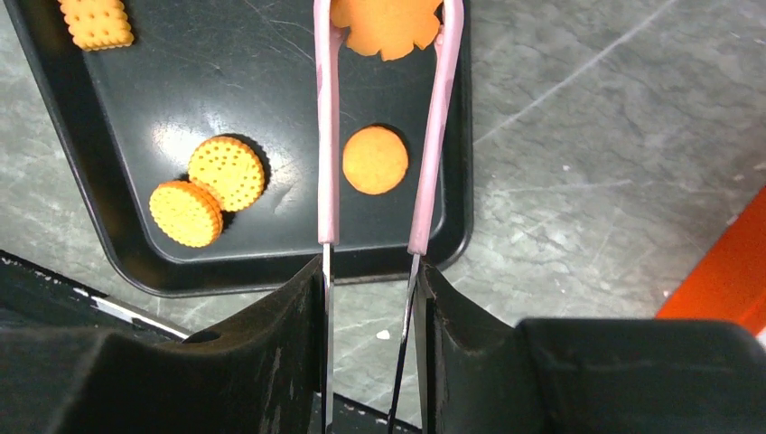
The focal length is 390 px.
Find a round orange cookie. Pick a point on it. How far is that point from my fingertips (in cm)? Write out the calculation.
Where the fingertips would meet: pixel (374, 264), depth: about 14.9 cm
Round orange cookie: pixel (376, 163), depth: about 24.9 cm
Ahead = object depth - fingertip depth = 24.9 - 14.9 = 10.0 cm
Right of the fingertips: about -0.3 cm
Down from the fingertips: about -5.2 cm
Straight-line distance = sqrt(ahead^2 + right^2 + down^2) = sqrt(10.0^2 + (-0.3)^2 + (-5.2)^2) = 11.3 cm
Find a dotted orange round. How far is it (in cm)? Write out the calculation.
Position in the image: (184, 208)
Edge pixels: (159, 185), (213, 240)
Size in pixels = sqrt((213 - 159)^2 + (240 - 185)^2) = 77 px
Actual size: about 4.7 cm
Distance = focal length * actual size / size in pixels = 390 * 4.7 / 77 = 23.8 cm
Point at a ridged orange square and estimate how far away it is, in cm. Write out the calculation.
Position in the image: (91, 33)
Edge pixels: (69, 25), (129, 25)
Size in pixels = 129 - 69 = 60 px
Actual size: about 3.3 cm
Distance = focal length * actual size / size in pixels = 390 * 3.3 / 60 = 21.4 cm
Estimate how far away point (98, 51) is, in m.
0.232
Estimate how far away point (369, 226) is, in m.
0.274
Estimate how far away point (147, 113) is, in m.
0.246
